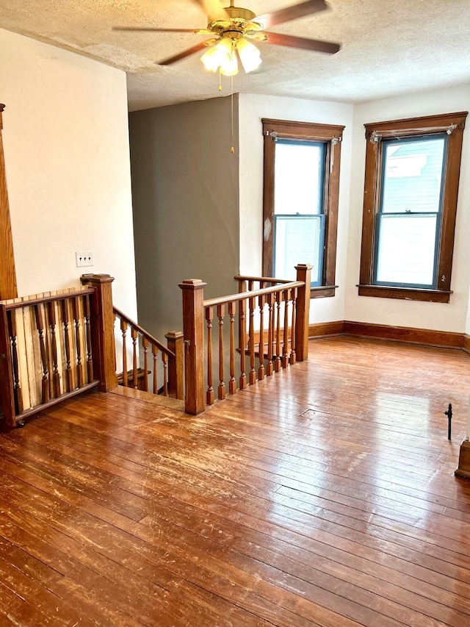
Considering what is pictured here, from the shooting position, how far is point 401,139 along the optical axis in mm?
5230

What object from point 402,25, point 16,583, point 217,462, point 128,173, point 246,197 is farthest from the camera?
point 246,197

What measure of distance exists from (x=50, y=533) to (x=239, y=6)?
10.5 feet

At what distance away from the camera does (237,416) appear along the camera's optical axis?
129 inches

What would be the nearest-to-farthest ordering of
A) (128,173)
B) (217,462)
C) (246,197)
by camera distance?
(217,462) < (128,173) < (246,197)

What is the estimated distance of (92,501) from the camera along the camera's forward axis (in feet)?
7.39

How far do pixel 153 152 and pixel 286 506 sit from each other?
4.74 metres

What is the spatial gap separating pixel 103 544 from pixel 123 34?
329 centimetres

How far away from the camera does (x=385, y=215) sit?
544 cm

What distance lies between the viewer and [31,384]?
124 inches

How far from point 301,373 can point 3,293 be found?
2.61 m

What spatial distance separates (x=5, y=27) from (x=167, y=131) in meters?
2.56

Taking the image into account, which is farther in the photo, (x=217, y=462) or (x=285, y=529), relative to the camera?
(x=217, y=462)

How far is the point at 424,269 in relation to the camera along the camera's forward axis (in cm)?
530

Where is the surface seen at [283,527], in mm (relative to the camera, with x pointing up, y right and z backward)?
(-974, 219, -2066)

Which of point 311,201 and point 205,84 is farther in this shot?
point 311,201

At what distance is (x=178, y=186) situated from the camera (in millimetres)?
5559

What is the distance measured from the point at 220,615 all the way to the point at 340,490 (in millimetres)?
972

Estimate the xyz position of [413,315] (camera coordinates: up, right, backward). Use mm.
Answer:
(-26, 2138, -5422)

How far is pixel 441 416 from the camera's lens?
3283mm

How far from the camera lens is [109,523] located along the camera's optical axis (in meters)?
2.09

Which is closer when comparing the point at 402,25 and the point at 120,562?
the point at 120,562

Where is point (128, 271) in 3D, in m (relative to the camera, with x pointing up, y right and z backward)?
(0.40, -1.02, -4.38)
